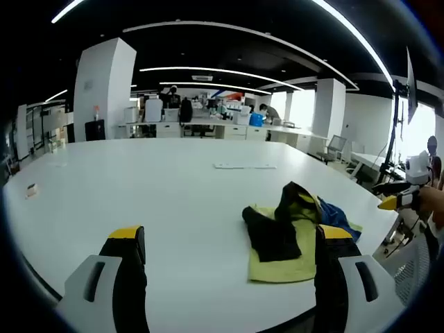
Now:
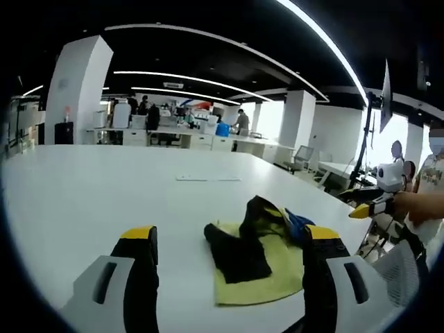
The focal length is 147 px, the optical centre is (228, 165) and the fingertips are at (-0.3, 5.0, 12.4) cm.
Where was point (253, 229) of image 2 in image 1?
[288, 212]
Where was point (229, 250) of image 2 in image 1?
[265, 232]
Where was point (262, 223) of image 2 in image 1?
[295, 207]
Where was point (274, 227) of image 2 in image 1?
[306, 213]
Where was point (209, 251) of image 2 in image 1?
[246, 232]
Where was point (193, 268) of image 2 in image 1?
[230, 248]
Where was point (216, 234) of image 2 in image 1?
[253, 216]
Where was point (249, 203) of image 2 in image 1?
[284, 188]
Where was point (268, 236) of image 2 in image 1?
[301, 220]
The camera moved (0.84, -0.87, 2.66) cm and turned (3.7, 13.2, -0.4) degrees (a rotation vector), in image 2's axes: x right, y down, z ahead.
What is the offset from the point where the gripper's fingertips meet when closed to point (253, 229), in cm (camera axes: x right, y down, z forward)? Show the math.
Match in image 1: (288, 212)
Lens distortion: small
Without the rotation = (288, 212) rotated by (-3.7, -13.2, 0.4) degrees = (252, 220)
Disparity in y = 220 − 229 = -9 px, too small to triangulate
Estimated depth ≈ 30.2 cm
Right of the camera ≈ 5.7 cm
Down from the camera ≈ 14.2 cm
Offset = (right, down, depth) − fingertips = (5.7, 14.2, 30.2) − (-0.3, 5.0, 12.4) = (6.0, 9.2, 17.8) cm
Is that point where the fingertips would close? no
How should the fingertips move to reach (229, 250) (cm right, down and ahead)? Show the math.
Match in image 1: (265, 232)
Lens distortion: too large to triangulate
Estimated depth ≈ 24.2 cm
Right of the camera ≈ 0.2 cm
Down from the camera ≈ 15.9 cm
Offset = (right, down, depth) − fingertips = (0.2, 15.9, 24.2) − (-0.3, 5.0, 12.4) = (0.5, 10.9, 11.8) cm
Is that point where the fingertips would close? no
